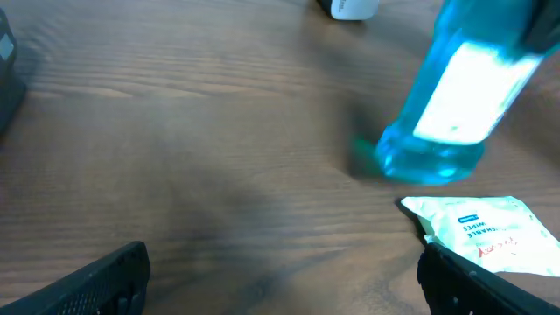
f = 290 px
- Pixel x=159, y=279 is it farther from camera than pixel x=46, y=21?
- no
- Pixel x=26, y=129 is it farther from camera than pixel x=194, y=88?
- no
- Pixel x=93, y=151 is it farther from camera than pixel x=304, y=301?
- yes
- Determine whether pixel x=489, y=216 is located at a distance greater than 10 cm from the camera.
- yes
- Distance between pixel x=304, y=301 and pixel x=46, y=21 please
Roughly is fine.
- 39 cm
